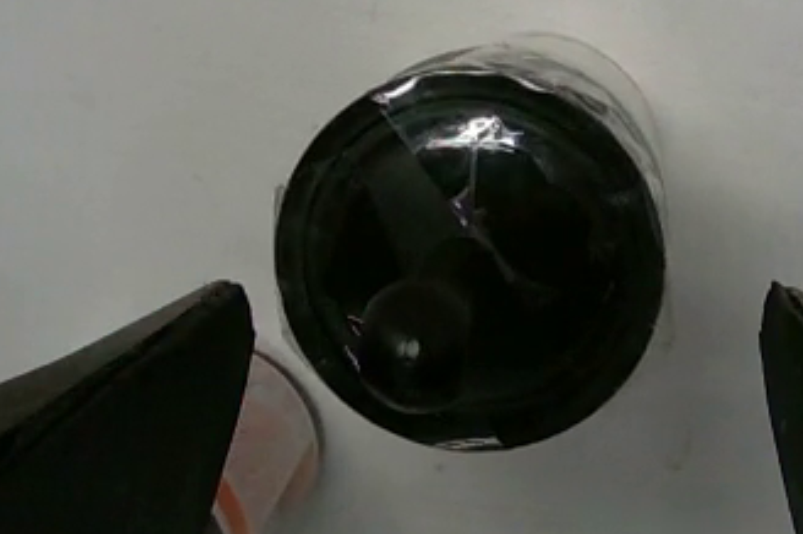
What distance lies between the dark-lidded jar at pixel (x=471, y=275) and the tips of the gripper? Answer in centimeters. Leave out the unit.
1.2
